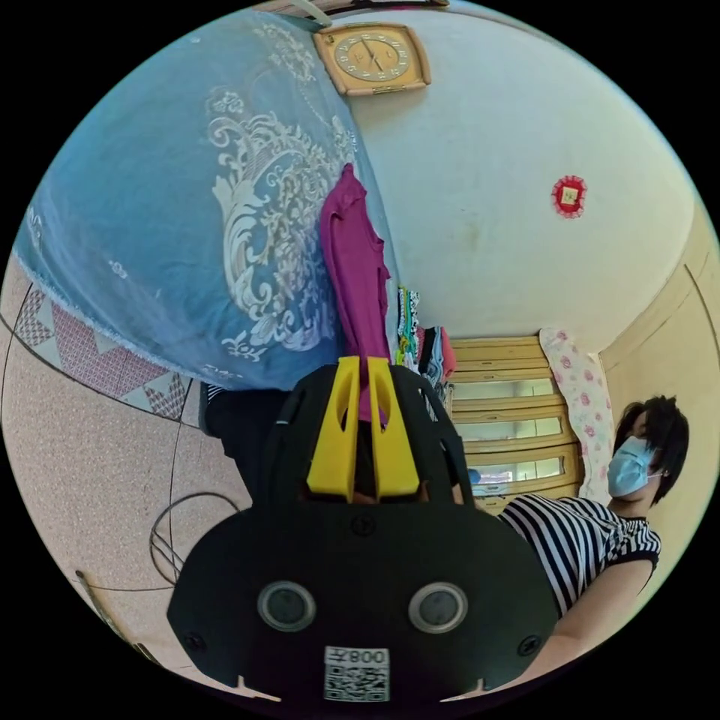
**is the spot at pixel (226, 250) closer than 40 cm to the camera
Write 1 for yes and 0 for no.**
1

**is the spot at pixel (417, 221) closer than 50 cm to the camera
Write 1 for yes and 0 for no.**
0

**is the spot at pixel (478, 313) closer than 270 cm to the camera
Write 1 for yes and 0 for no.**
1

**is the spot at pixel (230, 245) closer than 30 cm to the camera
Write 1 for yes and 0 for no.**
1

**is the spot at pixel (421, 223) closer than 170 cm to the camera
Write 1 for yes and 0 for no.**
1

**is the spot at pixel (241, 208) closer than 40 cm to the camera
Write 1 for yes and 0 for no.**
1

